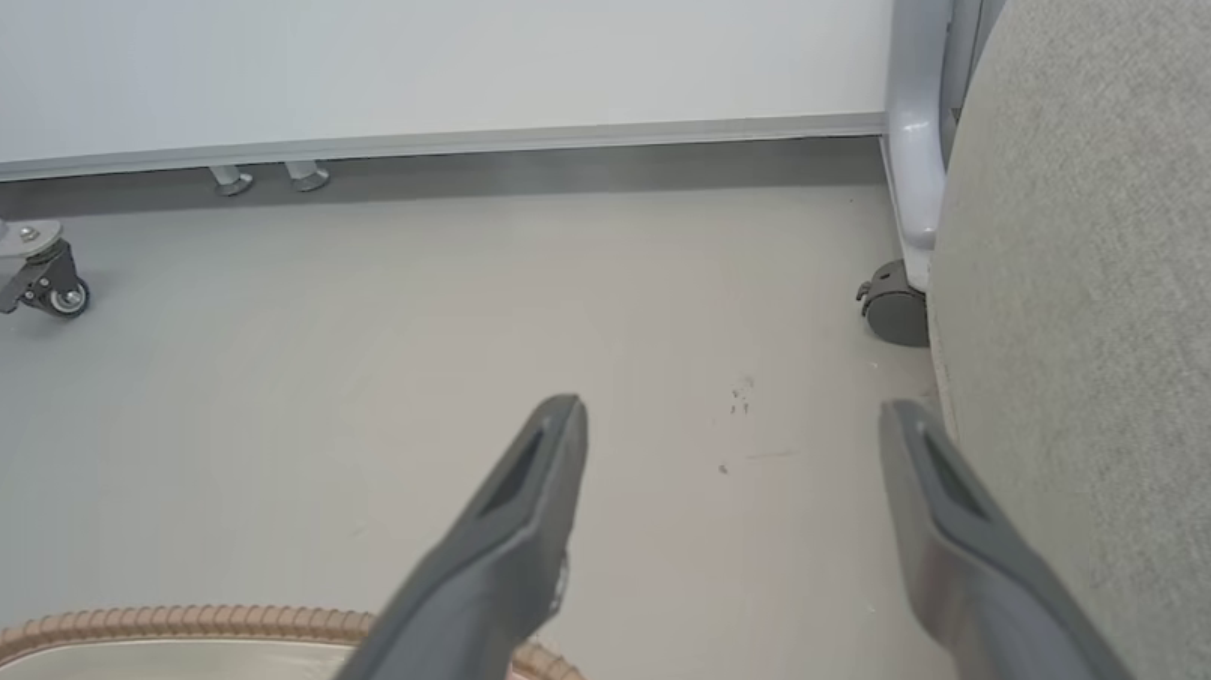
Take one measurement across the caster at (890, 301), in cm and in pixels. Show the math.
Physical size ≈ 6.1 cm
Endpoints: (876, 272), (914, 347)
Size in the image = √((914 - 876)² + (347 - 272)²) = 84 px
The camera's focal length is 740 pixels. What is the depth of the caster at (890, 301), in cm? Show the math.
Depth = focal length × physical size / size in the image = 740 × 6.1 / 84 = 53.7 cm
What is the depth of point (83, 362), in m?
0.622
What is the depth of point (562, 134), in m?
0.652
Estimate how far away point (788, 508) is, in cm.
45.7
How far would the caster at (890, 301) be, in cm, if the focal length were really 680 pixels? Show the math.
Depth = focal length × physical size / size in the image = 680 × 6.1 / 84 = 49.4 cm
